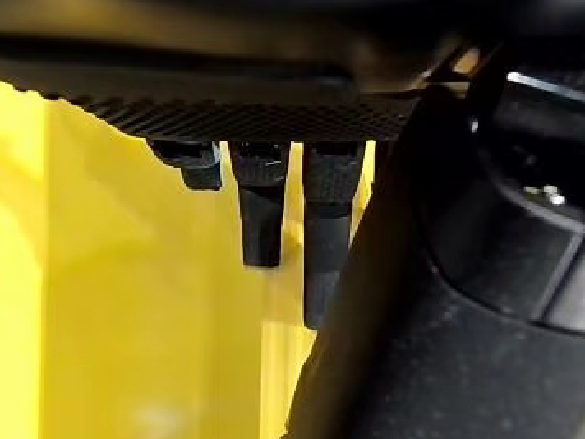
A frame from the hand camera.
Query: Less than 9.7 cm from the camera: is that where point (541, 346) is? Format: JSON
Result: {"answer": true}
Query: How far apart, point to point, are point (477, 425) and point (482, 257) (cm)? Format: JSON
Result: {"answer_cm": 2.4}
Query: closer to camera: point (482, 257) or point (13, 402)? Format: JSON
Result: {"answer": "point (482, 257)"}
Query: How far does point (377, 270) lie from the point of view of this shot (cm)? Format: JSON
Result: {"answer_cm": 6.8}
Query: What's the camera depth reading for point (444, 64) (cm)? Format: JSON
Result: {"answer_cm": 6.1}
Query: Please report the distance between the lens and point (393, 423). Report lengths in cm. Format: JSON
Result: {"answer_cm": 7.0}
